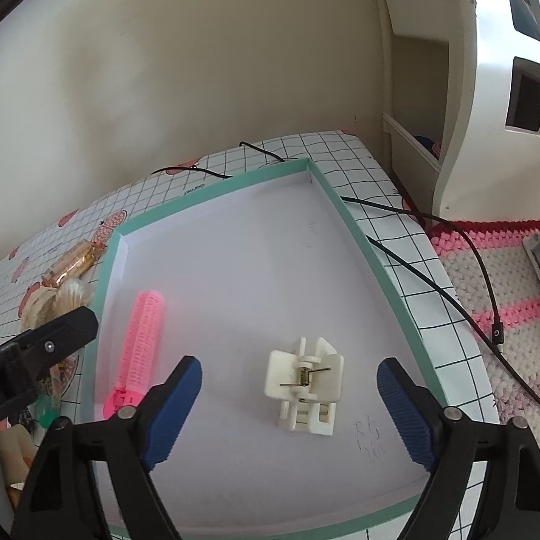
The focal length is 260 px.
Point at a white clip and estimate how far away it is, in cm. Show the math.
Position in the image: (307, 383)
Endpoints: (265, 379), (341, 388)
Apparent span = √((341 - 265)² + (388 - 379)²) = 77 px
Physical span ≈ 3.3 cm
Depth = focal length · physical span / apparent span = 260 · 3.3 / 77 = 11.1 cm
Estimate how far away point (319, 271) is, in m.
0.20
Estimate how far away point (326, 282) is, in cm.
18.9
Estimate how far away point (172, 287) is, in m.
0.21
